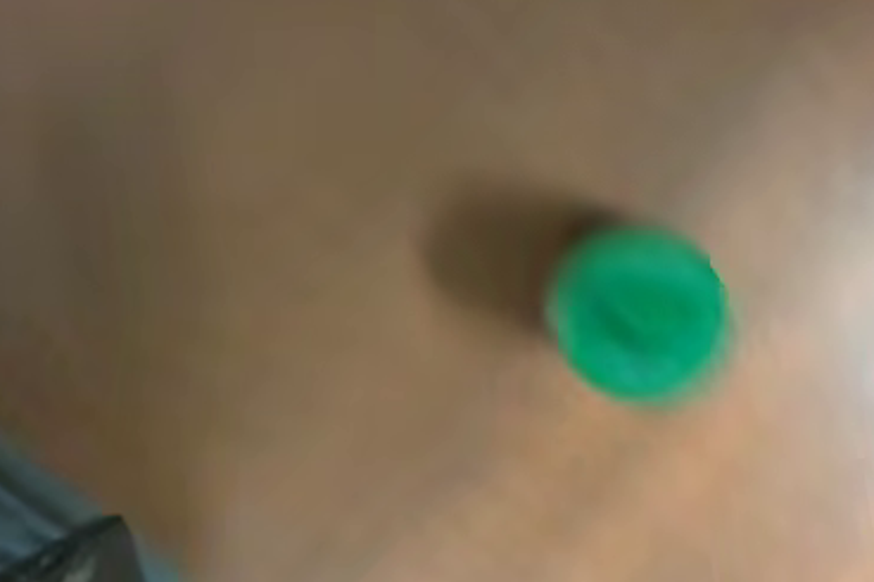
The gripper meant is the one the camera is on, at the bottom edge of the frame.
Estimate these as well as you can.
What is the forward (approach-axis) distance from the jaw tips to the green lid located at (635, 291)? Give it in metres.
0.186 m
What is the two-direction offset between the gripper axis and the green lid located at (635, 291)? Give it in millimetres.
right 30 mm; down 53 mm
